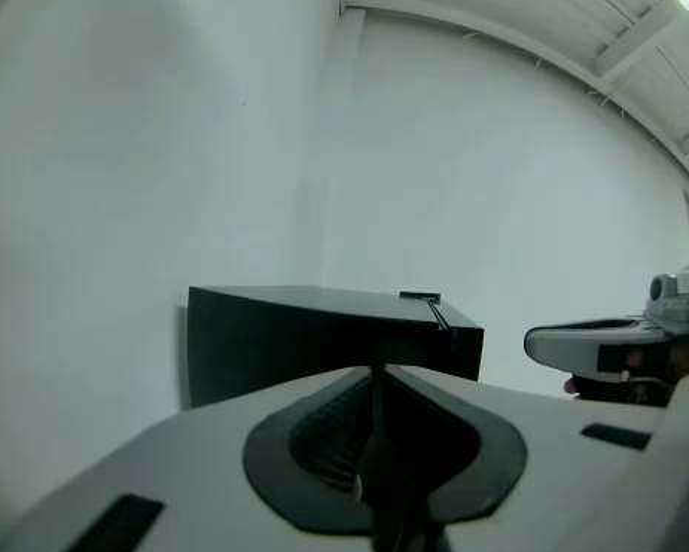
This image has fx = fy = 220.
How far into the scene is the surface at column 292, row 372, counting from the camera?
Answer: 246 mm
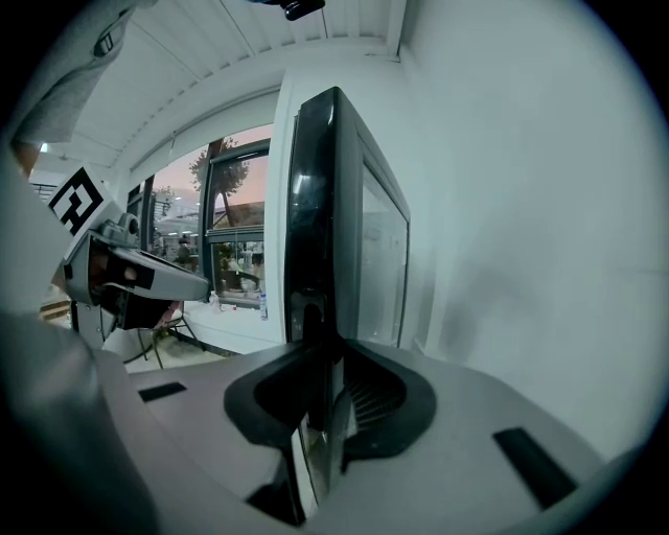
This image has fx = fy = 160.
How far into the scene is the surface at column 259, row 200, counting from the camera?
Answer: 1233 mm
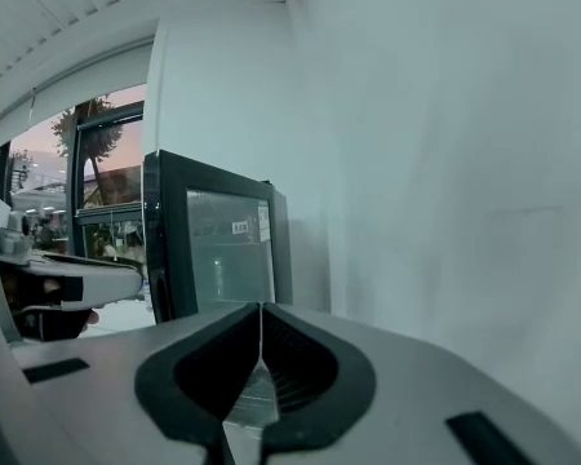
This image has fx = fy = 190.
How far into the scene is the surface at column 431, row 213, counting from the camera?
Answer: 417 mm
